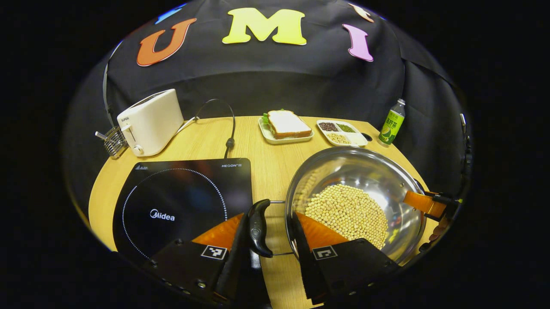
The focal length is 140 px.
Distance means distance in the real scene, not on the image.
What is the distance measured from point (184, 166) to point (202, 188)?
7.0 cm

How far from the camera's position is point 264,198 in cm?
21.3

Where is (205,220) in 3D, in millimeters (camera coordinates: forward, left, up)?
(137, 84, -89)

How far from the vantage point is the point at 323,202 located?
0.19m

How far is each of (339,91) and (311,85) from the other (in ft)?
0.42

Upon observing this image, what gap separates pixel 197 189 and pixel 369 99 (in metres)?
0.74

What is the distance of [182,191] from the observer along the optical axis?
0.542ft

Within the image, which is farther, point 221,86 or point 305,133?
point 221,86

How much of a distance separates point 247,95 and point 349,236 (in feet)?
1.90

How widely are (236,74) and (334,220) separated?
57.9 cm

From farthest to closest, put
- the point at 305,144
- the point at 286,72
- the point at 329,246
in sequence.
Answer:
the point at 286,72, the point at 305,144, the point at 329,246

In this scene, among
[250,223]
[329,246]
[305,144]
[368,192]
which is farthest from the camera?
[305,144]

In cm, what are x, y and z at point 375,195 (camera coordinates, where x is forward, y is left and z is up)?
(19.6, -19.2, -8.1)

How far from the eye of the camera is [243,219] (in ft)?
0.38

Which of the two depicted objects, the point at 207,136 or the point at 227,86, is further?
the point at 227,86

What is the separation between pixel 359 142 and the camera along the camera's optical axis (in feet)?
1.09

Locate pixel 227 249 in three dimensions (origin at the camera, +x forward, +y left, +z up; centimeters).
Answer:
(6.9, 3.2, -7.1)

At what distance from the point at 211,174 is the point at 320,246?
18.7 cm

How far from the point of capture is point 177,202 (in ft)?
0.49

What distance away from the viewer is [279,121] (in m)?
0.37

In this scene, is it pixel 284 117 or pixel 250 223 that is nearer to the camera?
pixel 250 223

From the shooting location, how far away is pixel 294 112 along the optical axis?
55.4 cm

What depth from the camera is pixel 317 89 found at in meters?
0.48
